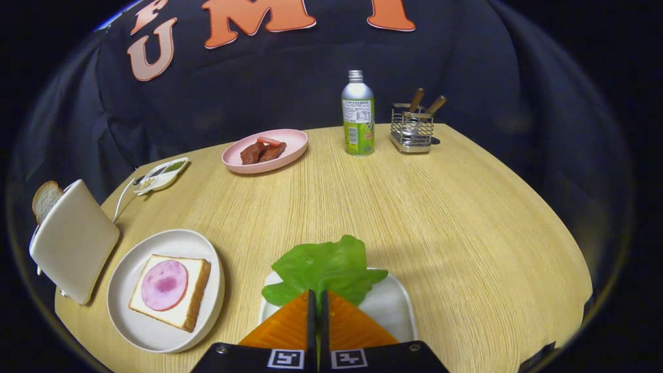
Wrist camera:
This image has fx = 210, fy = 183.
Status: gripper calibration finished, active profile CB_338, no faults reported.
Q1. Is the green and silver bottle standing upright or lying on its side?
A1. Standing upright

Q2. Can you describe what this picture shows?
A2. A gripper with orange fingers is at a leafy green on a white plate, on a wooden table that also holds a toaster, bread with a pink slice on it, a pink plate of food, a bottle and a small wire rack.

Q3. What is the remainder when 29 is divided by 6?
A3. The remainder is 5.

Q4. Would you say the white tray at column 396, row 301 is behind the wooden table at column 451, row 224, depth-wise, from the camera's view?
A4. no

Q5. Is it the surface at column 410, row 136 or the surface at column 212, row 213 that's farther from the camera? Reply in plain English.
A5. I'd go with the surface at column 410, row 136.

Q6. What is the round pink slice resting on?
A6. A slice of bread

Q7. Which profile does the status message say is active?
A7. CB_338

